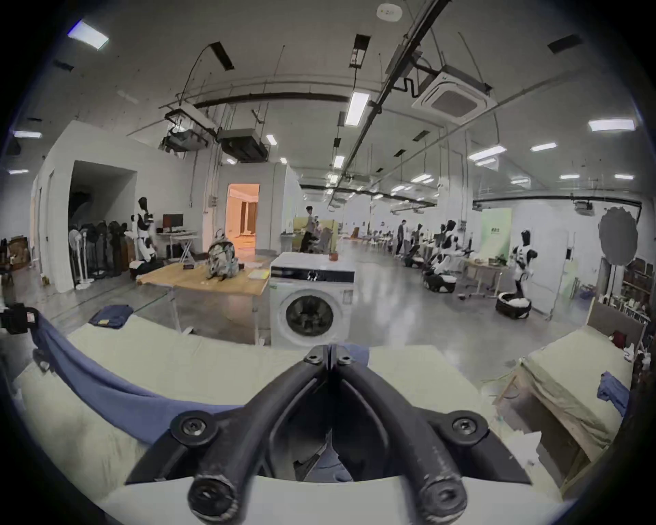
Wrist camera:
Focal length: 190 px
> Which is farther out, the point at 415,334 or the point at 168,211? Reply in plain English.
Between the point at 415,334 and the point at 168,211, the greater distance from the camera belongs to the point at 168,211.
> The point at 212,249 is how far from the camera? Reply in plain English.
The scene depth at the point at 212,249 is 1.23 m.
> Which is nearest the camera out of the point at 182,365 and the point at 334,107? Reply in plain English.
In the depth comparison of the point at 182,365 and the point at 334,107, the closer one is the point at 182,365.
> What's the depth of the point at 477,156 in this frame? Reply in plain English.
Along the camera's viewing axis, the point at 477,156 is 3.43 m out.
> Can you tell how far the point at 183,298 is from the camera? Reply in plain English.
The estimated depth of the point at 183,298 from the camera is 2.32 m.
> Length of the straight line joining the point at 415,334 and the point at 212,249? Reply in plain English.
Taking depth into account, the point at 415,334 and the point at 212,249 are 2.27 m apart.
